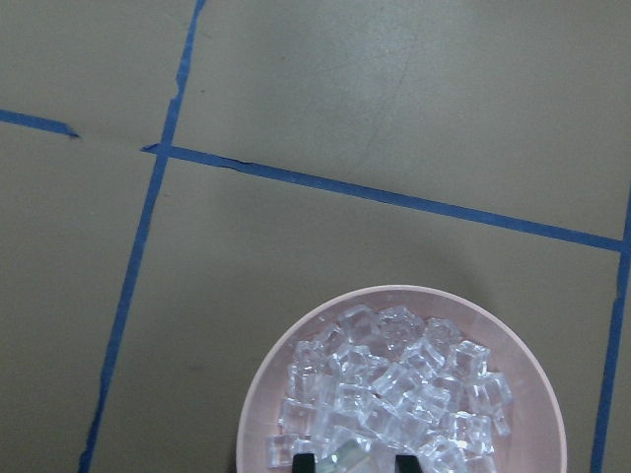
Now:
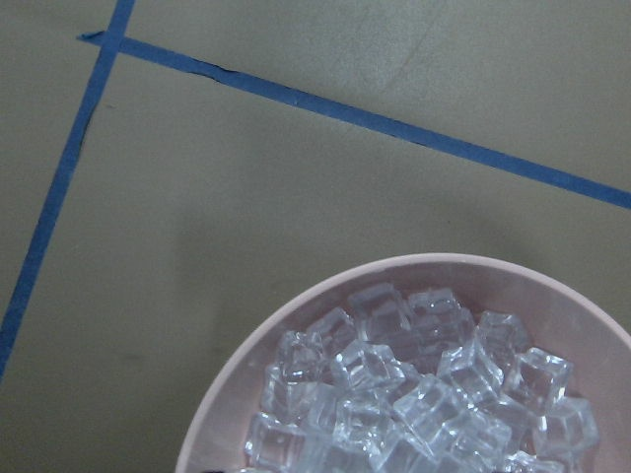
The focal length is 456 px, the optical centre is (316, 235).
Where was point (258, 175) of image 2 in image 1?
[272, 234]
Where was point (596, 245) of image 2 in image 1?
[517, 263]
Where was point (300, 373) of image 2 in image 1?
[310, 368]
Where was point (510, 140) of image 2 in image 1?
[448, 193]
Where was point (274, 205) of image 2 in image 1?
[284, 254]
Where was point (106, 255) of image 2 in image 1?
[172, 299]
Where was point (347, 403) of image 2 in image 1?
[341, 384]
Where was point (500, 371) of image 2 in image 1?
[442, 357]
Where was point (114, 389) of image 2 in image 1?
[185, 391]
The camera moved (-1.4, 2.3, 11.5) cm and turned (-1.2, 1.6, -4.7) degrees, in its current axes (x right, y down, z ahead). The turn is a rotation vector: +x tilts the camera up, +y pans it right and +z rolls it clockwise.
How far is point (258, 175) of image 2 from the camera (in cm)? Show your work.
In image 1: (272, 234)
Lens distortion: small
Corrected for the turn = (272, 234) rotated by (1.2, -1.6, 4.7) degrees = (260, 220)
Parallax in y = 220 - 175 = 45 px
Pixels from centre = 220 - 235 = -15 px
Depth = (focal length * move down - pixels from centre * move ahead) / parallax = (456 * 2.3 - (-15) * 11.5) / 45 = (1048.8 - (-172.5)) / 45 = 1221.3 / 45 = 27.1 cm
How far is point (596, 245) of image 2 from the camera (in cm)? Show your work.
In image 1: (517, 263)
Lens distortion: small
Corrected for the turn = (517, 263) rotated by (1.2, -1.6, 4.7) degrees = (499, 269)
Parallax in x = 499 - 596 = -97 px
Pixels from centre = 499 - 316 = 183 px
Depth = (focal length * move right - pixels from centre * move ahead) / parallax = (456 * (-1.4) - 183 * 11.5) / (-97) = (-638.4 - 2104.5) / (-97) = -2742.9 / (-97) = 28.3 cm
